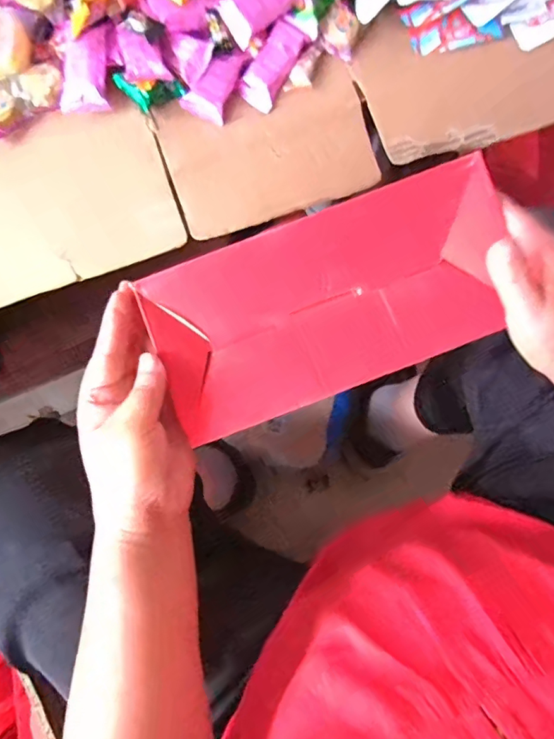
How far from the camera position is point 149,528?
31.1 centimetres

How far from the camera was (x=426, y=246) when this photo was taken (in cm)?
35.3

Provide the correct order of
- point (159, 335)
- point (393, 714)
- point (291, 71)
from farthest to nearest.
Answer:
1. point (291, 71)
2. point (159, 335)
3. point (393, 714)

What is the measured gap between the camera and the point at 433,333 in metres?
0.35

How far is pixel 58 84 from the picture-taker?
47.5 centimetres

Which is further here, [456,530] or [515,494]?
[515,494]

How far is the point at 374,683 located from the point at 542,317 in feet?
0.80

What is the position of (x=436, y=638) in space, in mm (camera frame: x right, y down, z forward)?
(93, 156, 281)

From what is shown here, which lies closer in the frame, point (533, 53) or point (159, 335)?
point (159, 335)

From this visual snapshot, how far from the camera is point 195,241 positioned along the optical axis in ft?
1.67

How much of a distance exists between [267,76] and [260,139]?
6.2 centimetres

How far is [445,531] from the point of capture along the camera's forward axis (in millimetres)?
404

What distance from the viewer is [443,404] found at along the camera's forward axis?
0.61 meters

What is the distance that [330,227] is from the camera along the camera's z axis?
13.94 inches

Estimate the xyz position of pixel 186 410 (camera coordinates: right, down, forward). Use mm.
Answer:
(-64, 29, 343)

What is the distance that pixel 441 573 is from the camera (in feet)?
1.09

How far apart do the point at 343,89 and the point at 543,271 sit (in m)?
0.33

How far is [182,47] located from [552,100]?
411 millimetres

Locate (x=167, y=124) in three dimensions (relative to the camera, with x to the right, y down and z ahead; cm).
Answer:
(-11.2, -25.2, 49.9)

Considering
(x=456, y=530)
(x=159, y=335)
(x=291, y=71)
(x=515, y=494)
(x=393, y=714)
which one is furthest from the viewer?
(x=291, y=71)

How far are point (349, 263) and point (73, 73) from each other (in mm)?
349

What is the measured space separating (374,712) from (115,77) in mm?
560

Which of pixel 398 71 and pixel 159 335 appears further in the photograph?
pixel 398 71
